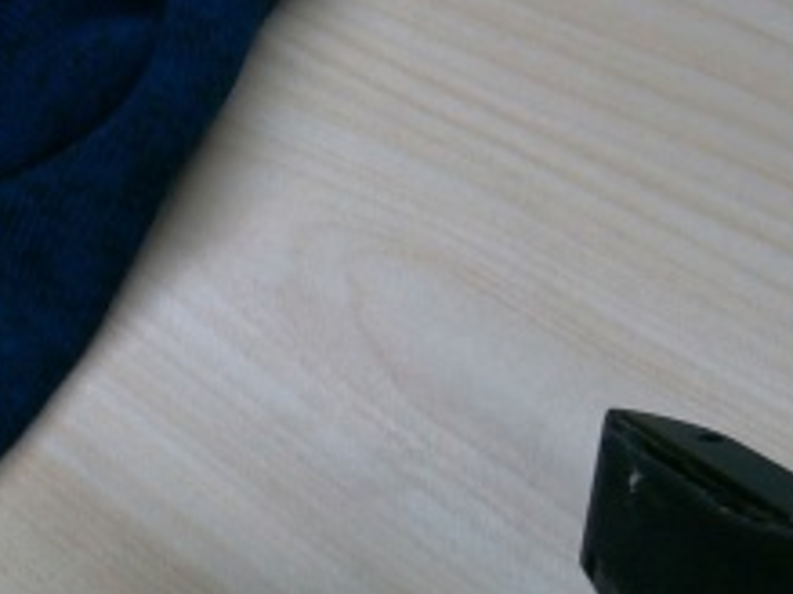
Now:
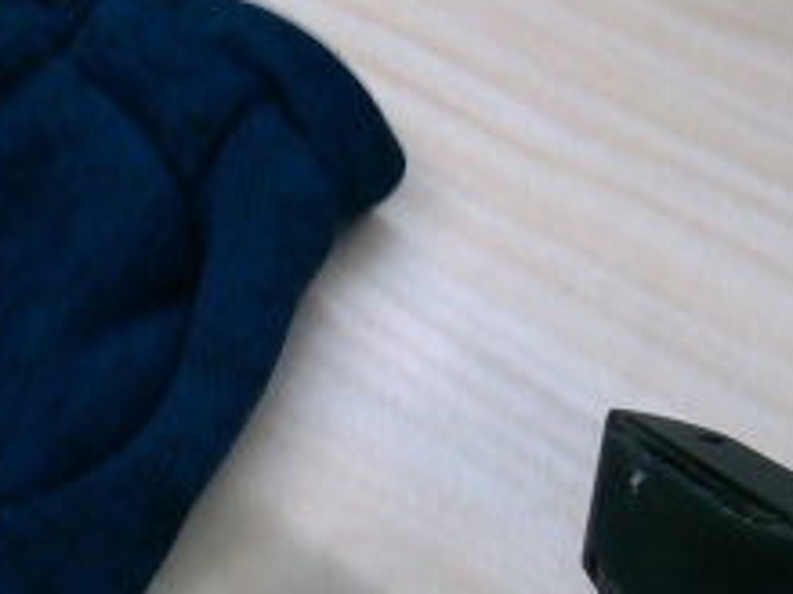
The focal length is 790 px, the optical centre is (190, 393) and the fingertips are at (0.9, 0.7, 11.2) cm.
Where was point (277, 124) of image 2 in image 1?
out of view
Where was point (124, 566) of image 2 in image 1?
[110, 226]
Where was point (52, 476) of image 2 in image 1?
[38, 146]
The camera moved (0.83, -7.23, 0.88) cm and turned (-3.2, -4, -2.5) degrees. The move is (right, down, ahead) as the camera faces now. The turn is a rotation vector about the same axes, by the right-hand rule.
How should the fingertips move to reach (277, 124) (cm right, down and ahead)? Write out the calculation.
In image 1: out of view, so can't triangulate
Depth by eye ≈ 15.9 cm
Right of the camera = (x − centre x) × depth / focal length = (277 − 190) × 15.9 / 790 = 1.8 cm
Down from the camera = (y − centre y) × depth / focal length = (124 − 393) × 15.9 / 790 = -5.4 cm
Offset = (right, down, depth) − fingertips = (1.8, -5.4, 15.9) − (0.9, 0.7, 11.2) = (0.9, -6.1, 4.7) cm
Between the fingers? no
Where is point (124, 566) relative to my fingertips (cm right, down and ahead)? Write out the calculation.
In image 1: (110, 226)
Lens distortion: small
Without the rotation = (110, 226) rotated by (3.2, 4, 2.5) degrees = (173, 178)
Shift in y = 178 − 566 = -388 px
Pixels from centre = 178 − 393 = -215 px
Depth = (focal length × move down − pixels from centre × move ahead) / shift = (790 × (-7.23) − (-215) × 0.88) / (-388) = (-5711.7 − (-189.2)) / (-388) = -5522.5 / (-388) = 14.2 cm
Right of the camera = (x − centre x) × depth / focal length = (124 − 190) × 14.2 / 790 = -1.2 cm
Down from the camera = (y − centre y) × depth / focal length = (566 − 393) × 14.2 / 790 = 3.1 cm
Offset = (right, down, depth) − fingertips = (-1.2, 3.1, 14.2) − (0.9, 0.7, 11.2) = (-2.1, 2.4, 3.0) cm
Between the fingers? no
